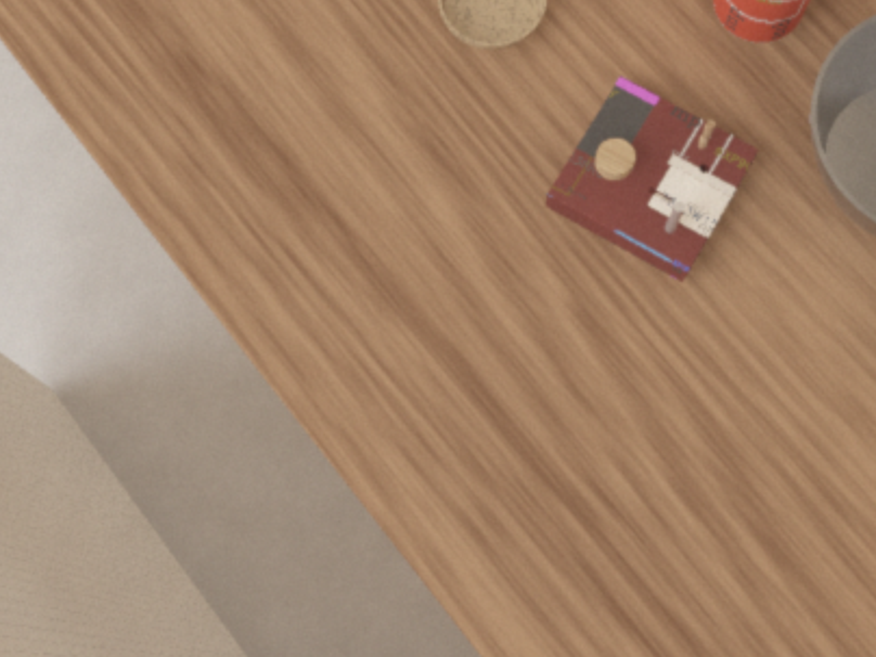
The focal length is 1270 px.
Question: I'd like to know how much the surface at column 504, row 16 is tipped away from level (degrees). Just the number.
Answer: 0

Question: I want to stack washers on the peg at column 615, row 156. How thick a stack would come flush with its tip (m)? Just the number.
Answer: 0.010

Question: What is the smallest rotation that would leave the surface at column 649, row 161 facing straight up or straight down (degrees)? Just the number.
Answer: 0

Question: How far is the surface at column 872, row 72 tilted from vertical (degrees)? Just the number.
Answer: 23

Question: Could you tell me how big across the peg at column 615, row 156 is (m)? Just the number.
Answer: 0.026

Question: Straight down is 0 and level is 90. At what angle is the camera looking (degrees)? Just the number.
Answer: 16

